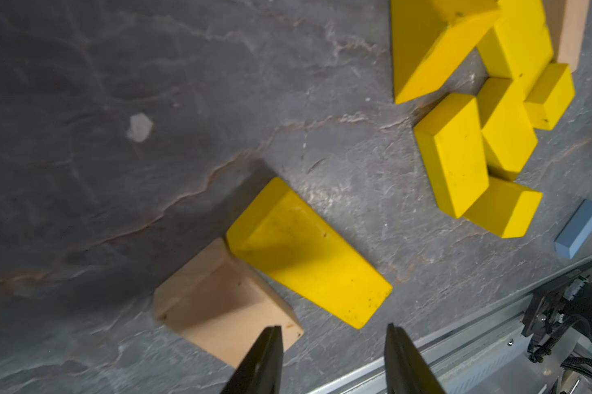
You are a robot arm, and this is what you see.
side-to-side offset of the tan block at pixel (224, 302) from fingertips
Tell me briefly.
From here, 39 mm to the left.
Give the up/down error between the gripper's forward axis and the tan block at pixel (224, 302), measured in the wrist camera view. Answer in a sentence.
Go 8 mm up.
